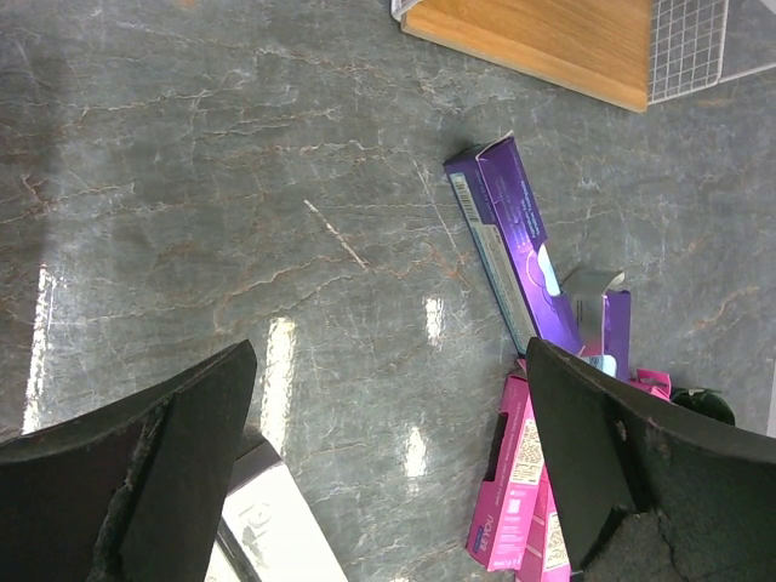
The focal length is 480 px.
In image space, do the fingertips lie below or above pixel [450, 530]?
The fingertips appear above pixel [450, 530] in the frame.
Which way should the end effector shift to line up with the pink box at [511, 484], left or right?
Right, that's it.
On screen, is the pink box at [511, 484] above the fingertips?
No.
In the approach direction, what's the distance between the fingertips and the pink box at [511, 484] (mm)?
Approximately 47 mm.
